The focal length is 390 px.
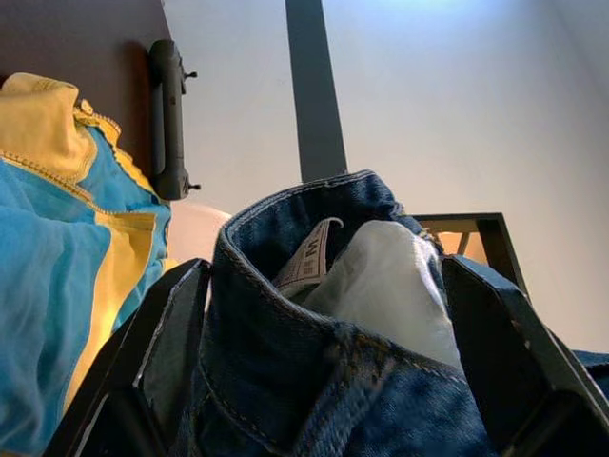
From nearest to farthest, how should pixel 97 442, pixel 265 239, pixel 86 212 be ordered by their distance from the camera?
pixel 97 442 → pixel 265 239 → pixel 86 212

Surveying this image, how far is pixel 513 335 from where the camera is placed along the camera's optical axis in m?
0.076

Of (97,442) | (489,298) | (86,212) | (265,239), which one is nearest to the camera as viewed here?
(97,442)

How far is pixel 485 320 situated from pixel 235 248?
0.212 ft

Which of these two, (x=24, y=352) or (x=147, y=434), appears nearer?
(x=147, y=434)

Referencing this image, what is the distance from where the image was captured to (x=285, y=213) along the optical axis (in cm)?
14.1

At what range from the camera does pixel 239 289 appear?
0.342 ft

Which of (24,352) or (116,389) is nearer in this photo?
(116,389)

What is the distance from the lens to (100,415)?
6.2cm

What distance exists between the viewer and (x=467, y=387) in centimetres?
9.7

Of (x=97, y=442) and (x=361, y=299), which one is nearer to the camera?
(x=97, y=442)

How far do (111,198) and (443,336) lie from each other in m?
0.287

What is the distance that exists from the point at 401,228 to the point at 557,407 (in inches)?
2.82

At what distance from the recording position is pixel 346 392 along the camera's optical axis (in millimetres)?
91

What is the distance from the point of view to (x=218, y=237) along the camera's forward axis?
0.107 m

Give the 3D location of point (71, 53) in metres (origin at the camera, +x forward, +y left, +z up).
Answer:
(0.319, 0.194, 0.144)

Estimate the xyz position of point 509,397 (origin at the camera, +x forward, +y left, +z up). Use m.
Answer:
(0.077, -0.040, -0.034)

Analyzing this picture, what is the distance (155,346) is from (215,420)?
48 millimetres

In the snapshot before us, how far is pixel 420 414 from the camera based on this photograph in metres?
0.099

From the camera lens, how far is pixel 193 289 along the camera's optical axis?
0.309 ft

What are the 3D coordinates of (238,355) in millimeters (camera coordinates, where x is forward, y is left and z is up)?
(105, 19, -34)

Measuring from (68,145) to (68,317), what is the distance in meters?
0.111
